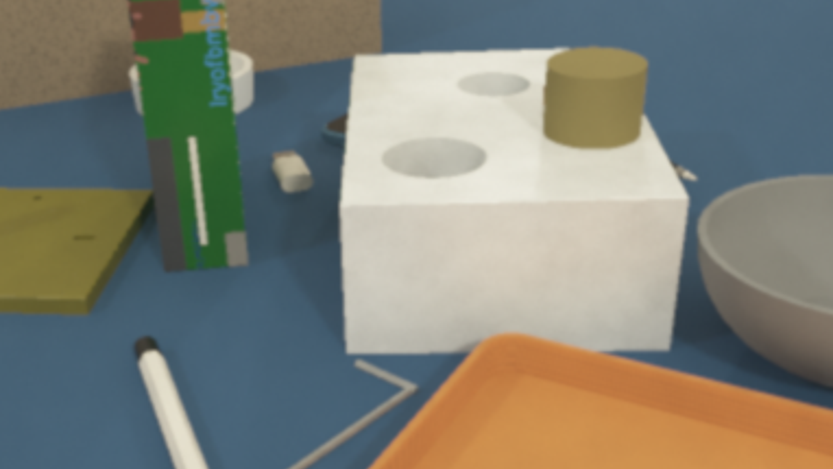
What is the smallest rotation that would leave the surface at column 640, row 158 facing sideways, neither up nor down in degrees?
90
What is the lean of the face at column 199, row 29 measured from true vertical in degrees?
0
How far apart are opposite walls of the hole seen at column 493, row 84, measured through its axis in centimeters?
3
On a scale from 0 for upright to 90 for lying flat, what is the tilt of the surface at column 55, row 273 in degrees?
90
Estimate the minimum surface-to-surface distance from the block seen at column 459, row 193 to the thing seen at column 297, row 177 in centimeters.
2
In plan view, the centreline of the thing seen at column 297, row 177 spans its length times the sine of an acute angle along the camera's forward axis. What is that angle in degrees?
73
